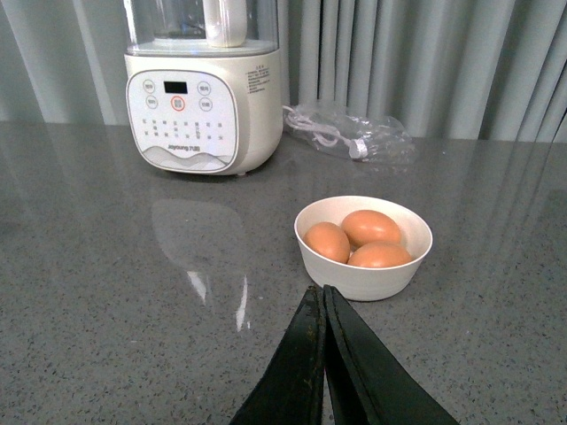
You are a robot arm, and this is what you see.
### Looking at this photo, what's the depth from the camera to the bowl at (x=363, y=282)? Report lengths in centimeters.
27.2 centimeters.

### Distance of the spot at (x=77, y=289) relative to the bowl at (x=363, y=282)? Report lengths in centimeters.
24.6 centimeters.

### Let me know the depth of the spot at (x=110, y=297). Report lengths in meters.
0.300 meters.

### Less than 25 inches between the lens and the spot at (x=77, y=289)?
Yep.

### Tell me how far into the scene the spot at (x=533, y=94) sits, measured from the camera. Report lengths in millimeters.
642 millimeters.

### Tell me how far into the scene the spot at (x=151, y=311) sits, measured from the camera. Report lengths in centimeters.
28.6 centimeters.

